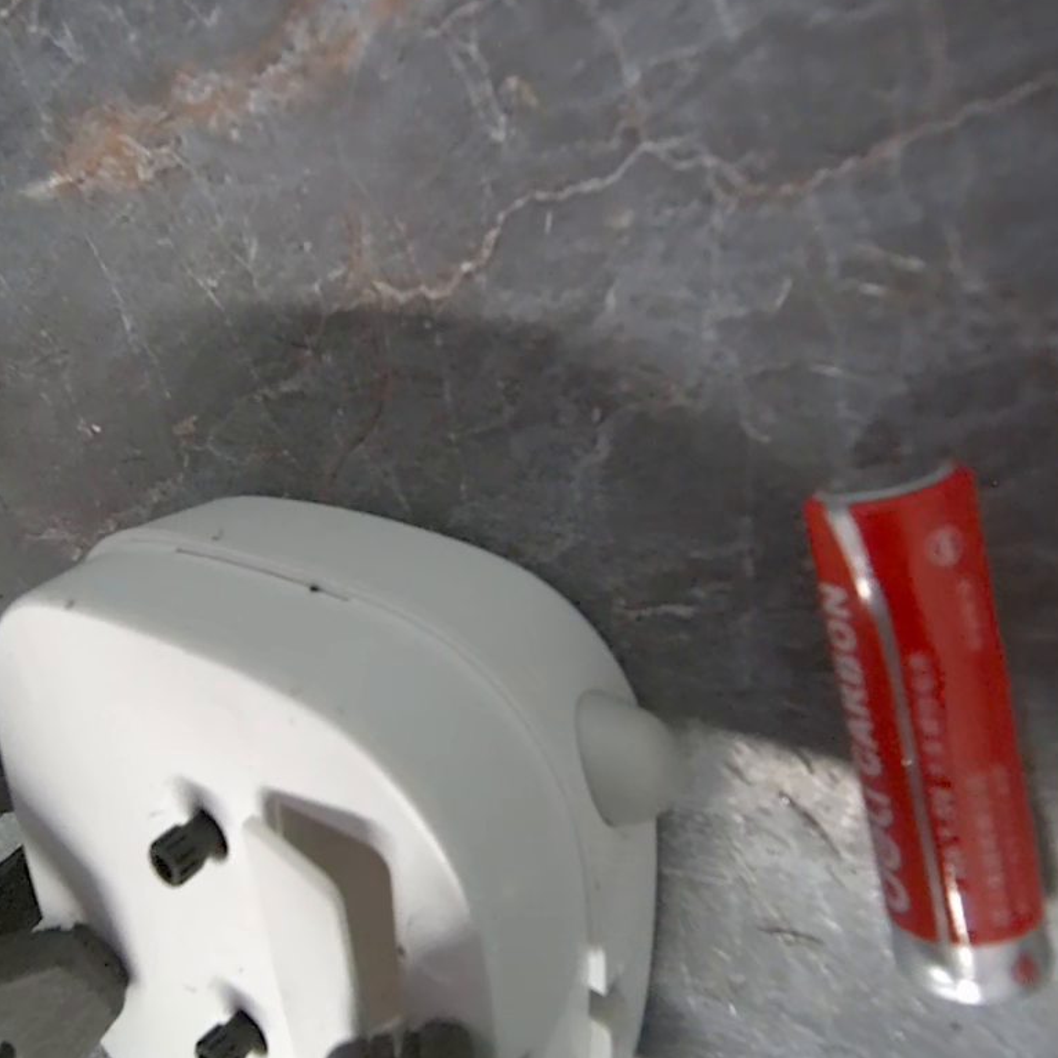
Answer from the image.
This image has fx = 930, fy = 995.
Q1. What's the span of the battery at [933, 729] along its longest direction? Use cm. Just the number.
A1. 4.7

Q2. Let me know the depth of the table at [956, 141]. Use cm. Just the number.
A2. 7.7

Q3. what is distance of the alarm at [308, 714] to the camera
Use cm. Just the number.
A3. 9.6

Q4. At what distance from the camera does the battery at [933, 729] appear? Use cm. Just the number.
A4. 8.2

